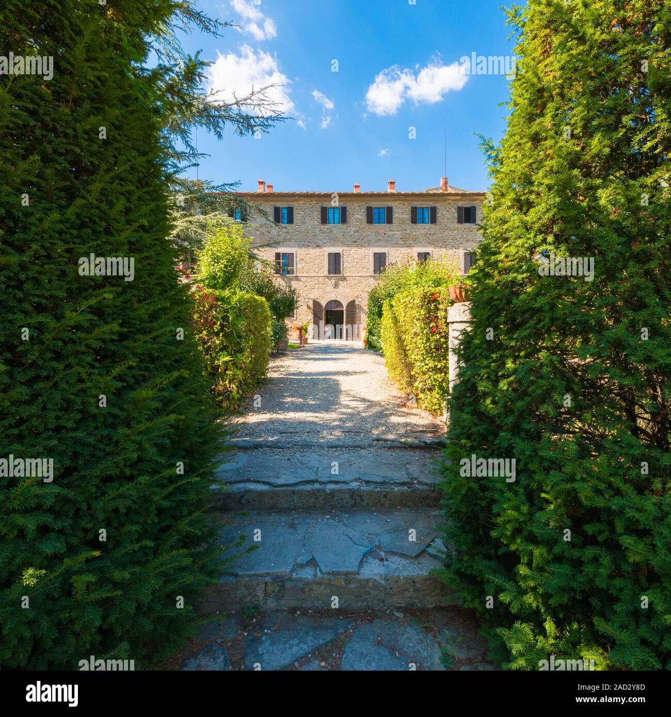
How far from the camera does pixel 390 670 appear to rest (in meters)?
1.65

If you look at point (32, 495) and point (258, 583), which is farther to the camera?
point (258, 583)

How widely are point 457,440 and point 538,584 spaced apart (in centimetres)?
81

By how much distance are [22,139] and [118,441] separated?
1.35 meters

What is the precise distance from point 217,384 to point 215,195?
6.17m

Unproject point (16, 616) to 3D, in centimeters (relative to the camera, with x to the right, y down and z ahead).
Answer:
(-117, 94, 120)

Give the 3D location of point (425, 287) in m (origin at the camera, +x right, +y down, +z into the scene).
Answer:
(1.52, -1.21, 5.55)

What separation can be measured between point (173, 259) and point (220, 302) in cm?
300

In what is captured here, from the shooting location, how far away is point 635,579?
1.35 m

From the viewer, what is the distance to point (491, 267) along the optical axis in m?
2.02

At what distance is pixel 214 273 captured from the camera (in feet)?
17.9

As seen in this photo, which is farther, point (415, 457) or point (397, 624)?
point (415, 457)

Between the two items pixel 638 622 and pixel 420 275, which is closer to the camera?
pixel 638 622

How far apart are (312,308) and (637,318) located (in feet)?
72.1

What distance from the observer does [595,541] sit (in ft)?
4.92

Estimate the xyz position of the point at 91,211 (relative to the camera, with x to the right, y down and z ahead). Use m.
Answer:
(-1.12, -0.68, 1.50)

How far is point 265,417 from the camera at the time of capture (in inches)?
194

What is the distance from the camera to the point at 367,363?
1027cm

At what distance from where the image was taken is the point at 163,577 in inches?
61.3

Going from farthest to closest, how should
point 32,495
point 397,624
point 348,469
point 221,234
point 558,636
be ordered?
point 221,234 > point 348,469 > point 397,624 > point 558,636 > point 32,495

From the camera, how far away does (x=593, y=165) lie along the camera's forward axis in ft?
5.53

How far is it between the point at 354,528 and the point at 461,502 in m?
0.84

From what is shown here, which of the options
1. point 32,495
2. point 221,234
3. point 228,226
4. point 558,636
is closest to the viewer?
point 32,495
